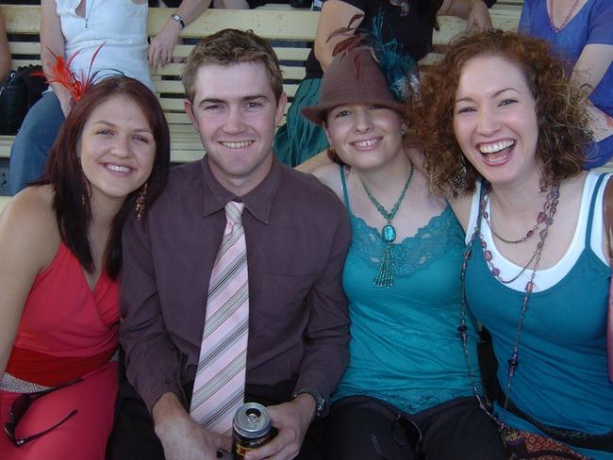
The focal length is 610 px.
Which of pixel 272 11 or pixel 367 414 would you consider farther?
pixel 272 11

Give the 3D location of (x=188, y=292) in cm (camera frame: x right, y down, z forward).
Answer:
(-42, 22, 214)

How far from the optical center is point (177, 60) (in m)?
3.88

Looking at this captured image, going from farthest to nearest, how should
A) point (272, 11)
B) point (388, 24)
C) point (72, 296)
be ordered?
point (272, 11), point (388, 24), point (72, 296)

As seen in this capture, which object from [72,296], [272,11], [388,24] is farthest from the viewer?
[272,11]

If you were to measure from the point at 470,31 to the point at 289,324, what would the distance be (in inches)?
49.1

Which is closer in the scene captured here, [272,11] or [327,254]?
[327,254]

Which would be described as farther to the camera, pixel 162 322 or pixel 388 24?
pixel 388 24

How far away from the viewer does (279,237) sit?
2.17 m

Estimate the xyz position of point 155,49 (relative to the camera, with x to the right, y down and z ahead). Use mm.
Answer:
(-883, -1053, 3543)

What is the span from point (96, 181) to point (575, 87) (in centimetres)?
163

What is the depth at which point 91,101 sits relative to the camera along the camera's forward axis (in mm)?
2090

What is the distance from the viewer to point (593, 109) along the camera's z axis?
2.44 meters

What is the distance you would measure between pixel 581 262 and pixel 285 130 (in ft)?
6.48

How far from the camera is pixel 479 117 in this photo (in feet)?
6.31

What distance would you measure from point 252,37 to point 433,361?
133 cm

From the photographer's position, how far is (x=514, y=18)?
12.6 feet

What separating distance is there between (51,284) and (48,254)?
105 mm

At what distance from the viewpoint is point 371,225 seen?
2281 mm

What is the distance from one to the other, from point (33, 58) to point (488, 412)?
3.44 m

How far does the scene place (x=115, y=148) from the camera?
6.73 feet

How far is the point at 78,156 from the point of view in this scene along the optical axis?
82.9 inches

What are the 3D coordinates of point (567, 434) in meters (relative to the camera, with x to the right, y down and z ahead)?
(0.83, 0.65, 1.94)
